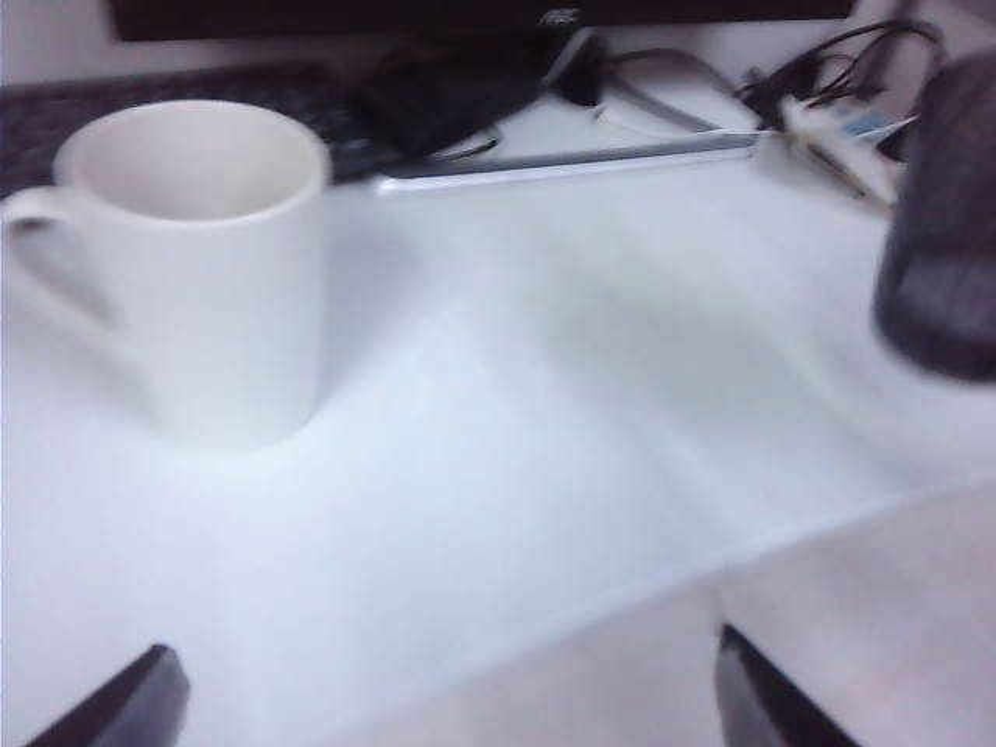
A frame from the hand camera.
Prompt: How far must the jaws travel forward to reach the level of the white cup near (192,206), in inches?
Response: 8.9 inches.

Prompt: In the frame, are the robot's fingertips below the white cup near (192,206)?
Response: Yes.

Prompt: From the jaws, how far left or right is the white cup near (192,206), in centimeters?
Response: 12.5 centimeters left.

